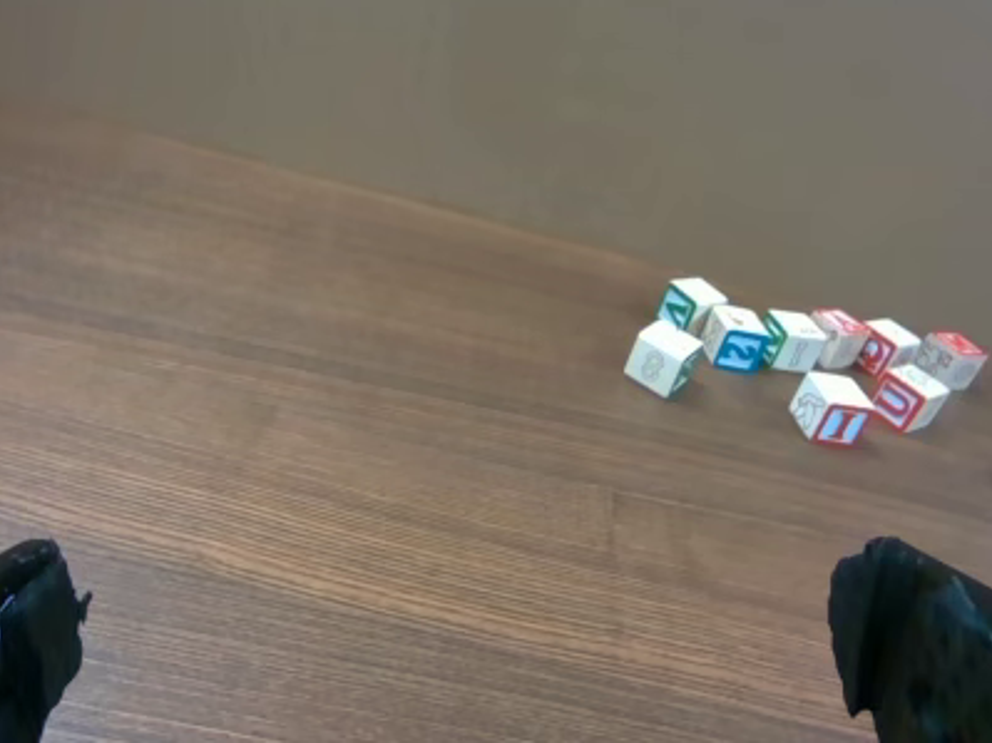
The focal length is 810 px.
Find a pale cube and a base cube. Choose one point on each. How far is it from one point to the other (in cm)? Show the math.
Pale cube: at (667, 349), depth: about 46.5 cm
Base cube: at (831, 408), depth: about 45.8 cm
Difference across the image: about 9.8 cm
Depth difference = 46.5 - 45.8 = 0.7 cm
Distance = sqrt(difference across the image^2 + depth difference^2) = sqrt(9.8^2 + 0.7^2) = 9.8 cm
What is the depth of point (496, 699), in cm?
27.7
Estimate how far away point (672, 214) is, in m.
0.618
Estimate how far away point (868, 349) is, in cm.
55.0
